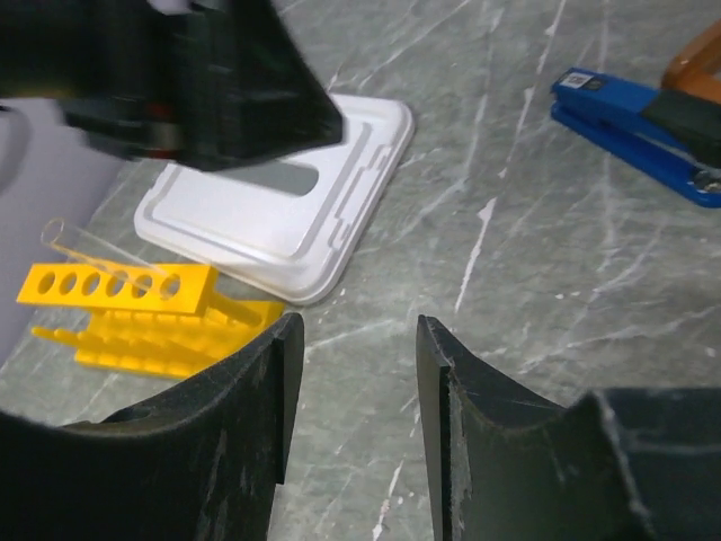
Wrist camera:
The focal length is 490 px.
At what distance from the camera does the yellow rack located at <117, 287> appear? Tell me briefly.
Answer: Close to 0.416 m.
How far into the scene is point <219, 30>, counting from the camera? Answer in a sentence.
Answer: The camera is 0.161 m from point <219, 30>.
Along the viewing direction, how far away is point <18, 216>? Tell me briefly.
Answer: Approximately 0.587 m.
Please report the distance between the lens and point <293, 459>. Tell me briefly.
Answer: Roughly 0.373 m.
point <519, 227> further than 0.2 m from cam
Answer: Yes.
what is distance of point <587, 188> to the camera
Answer in a sentence.
Answer: It's roughly 0.360 m from the lens.
I need the actual distance from the yellow rack located at <117, 287> to point <587, 188>, not the on-screen one. Tell me briefly.
Answer: Estimated: 0.386 m.
